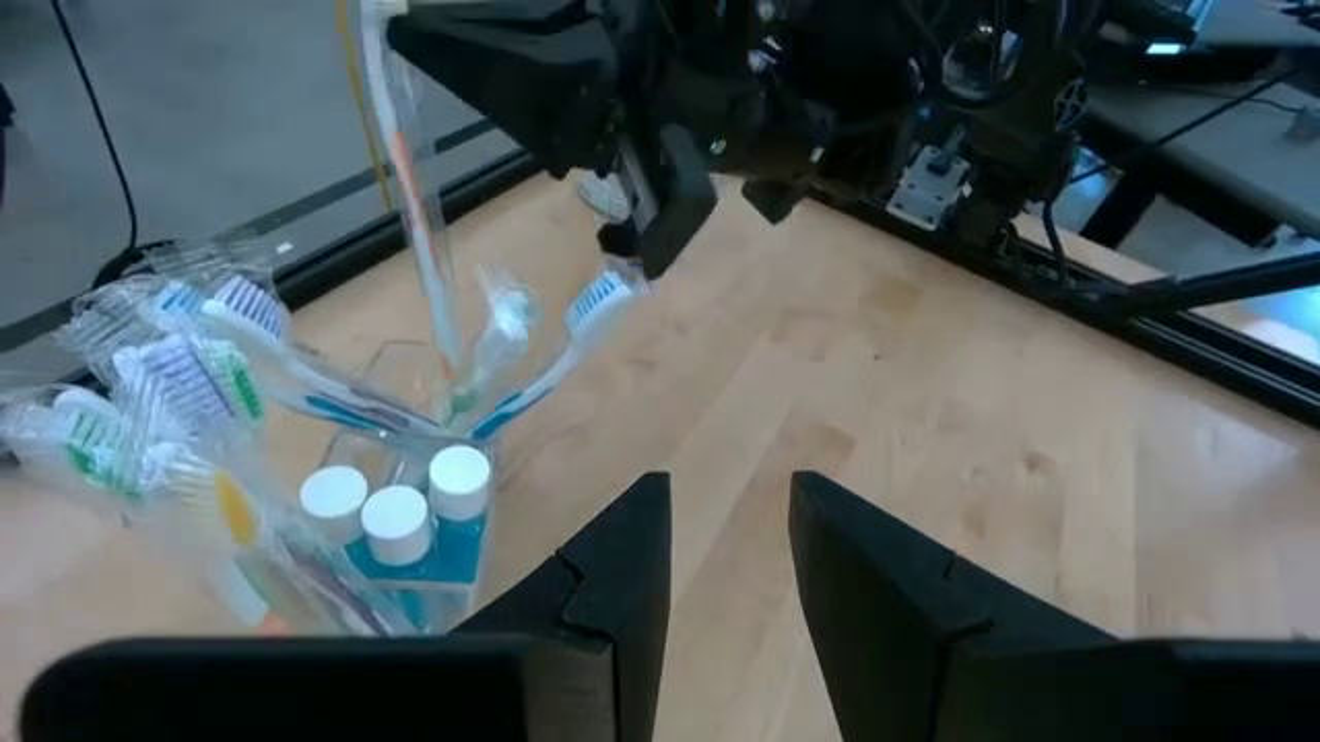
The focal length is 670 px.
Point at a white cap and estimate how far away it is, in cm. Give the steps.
Location: (460, 464)
Opposite edges: (459, 446), (459, 520)
Span in pixels = 520 - 446 = 74 px
Actual span ≈ 2.8 cm
Distance from the camera = focal length * actual span / span in pixels = 670 * 2.8 / 74 = 25.4 cm
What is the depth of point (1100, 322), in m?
0.59
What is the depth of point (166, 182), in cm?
175.9
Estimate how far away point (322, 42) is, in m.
2.49
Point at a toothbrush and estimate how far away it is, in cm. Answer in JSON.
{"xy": [607, 295], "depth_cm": 23.3}
